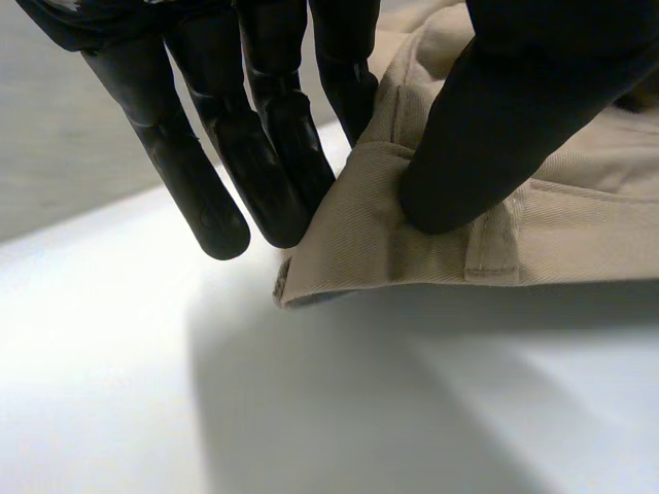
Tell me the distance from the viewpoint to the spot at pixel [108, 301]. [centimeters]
About 37 centimeters.
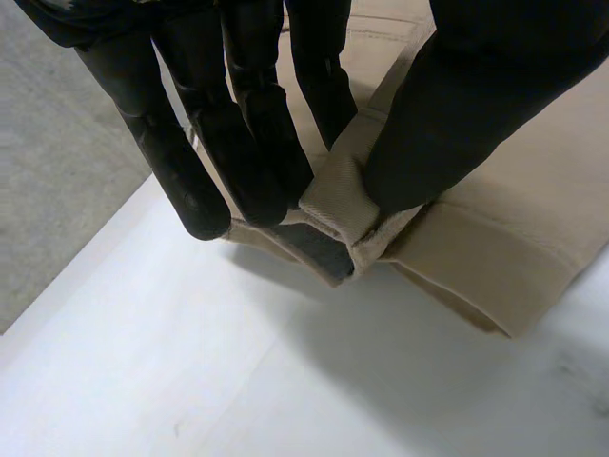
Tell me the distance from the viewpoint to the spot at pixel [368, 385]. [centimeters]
About 25 centimeters.
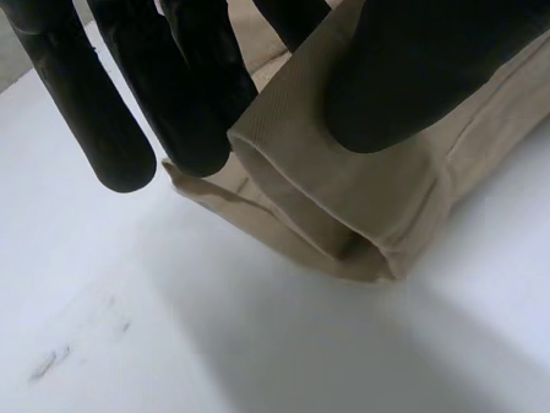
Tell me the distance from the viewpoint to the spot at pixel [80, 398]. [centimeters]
About 24 centimeters.
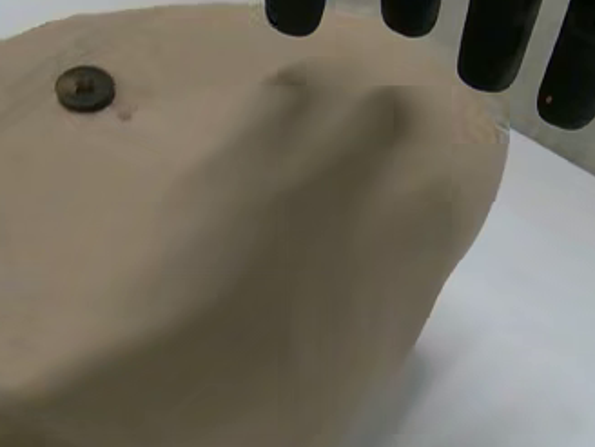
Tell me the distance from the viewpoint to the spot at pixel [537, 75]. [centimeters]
About 65 centimeters.
